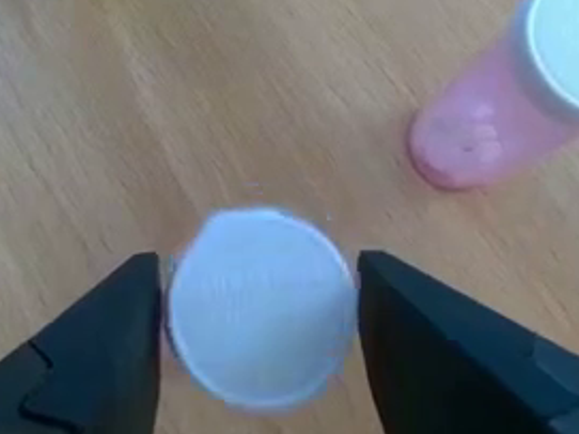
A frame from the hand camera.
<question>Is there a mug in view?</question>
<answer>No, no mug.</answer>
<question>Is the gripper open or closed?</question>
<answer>It is partly open, with its jaws on either side of a white cap.</answer>
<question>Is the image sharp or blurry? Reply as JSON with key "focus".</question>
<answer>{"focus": "blurry"}</answer>
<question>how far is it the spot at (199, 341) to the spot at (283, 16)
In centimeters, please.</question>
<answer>About 10.2 cm</answer>
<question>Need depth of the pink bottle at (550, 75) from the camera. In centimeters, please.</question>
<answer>About 11.1 cm</answer>
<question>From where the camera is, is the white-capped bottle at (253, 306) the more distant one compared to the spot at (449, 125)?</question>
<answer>No</answer>
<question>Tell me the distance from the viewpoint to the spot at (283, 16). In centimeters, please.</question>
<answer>About 17.2 cm</answer>
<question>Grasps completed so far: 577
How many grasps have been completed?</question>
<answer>577 grasps have been completed so far.</answer>
